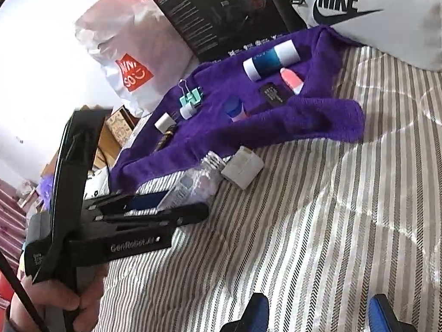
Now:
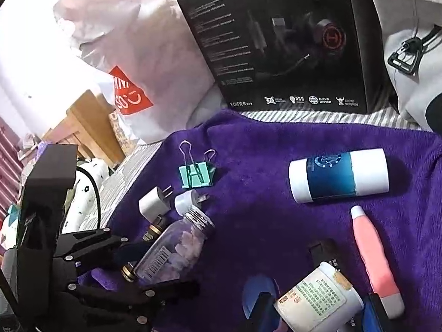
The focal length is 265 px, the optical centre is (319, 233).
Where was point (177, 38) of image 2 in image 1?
[163, 31]
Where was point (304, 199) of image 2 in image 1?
[255, 76]
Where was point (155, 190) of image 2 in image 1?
[165, 114]
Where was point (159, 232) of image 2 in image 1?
[172, 133]
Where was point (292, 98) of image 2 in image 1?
[245, 47]
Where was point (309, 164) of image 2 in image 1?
[253, 58]
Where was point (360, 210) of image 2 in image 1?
[284, 69]
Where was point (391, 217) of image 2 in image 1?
[303, 68]
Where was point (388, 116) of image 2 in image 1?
hidden
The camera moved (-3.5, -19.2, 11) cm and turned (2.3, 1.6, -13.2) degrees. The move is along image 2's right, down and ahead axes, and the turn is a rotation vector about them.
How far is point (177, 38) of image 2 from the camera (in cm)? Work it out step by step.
In image 1: (163, 31)
Lens distortion: too large to triangulate
Depth ≈ 23.6 cm
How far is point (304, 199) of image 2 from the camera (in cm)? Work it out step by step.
In image 1: (255, 76)
Lens distortion: too large to triangulate
Depth ≈ 20.5 cm
